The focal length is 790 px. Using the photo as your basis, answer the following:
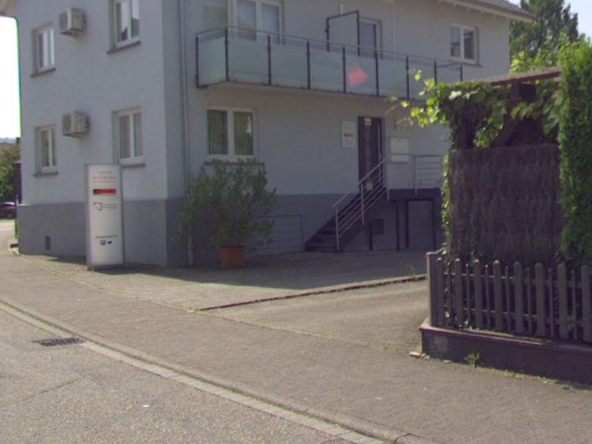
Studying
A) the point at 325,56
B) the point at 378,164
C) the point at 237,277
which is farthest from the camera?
the point at 378,164

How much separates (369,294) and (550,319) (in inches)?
271

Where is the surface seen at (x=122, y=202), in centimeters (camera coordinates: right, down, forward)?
(-386, -43, 1875)

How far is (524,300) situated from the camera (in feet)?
21.2

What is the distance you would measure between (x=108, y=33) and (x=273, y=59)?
4.03 m

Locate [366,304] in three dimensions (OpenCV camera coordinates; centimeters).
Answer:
(107, 117, 1175)

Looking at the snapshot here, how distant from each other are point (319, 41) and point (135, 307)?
10.7 metres

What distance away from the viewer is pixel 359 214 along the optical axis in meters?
21.8

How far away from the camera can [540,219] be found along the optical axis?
6.55 meters

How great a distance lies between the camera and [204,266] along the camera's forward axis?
18684 millimetres

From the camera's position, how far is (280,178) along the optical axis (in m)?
20.1

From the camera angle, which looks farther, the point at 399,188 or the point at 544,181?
the point at 399,188

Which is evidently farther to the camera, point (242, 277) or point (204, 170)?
point (204, 170)

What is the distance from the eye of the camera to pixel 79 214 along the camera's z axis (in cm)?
2147

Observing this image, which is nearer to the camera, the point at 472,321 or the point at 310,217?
the point at 472,321

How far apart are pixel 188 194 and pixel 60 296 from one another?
4.61 m

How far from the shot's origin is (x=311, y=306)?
11742 millimetres

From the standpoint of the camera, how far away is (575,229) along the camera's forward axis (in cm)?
603

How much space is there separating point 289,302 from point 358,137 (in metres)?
10.4

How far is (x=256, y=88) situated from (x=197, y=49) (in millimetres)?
1550

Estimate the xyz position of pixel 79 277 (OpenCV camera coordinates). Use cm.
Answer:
(-455, 113, 1785)

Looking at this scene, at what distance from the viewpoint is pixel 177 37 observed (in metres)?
18.3

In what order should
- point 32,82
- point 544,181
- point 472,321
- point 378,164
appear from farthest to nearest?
point 32,82 > point 378,164 > point 472,321 > point 544,181
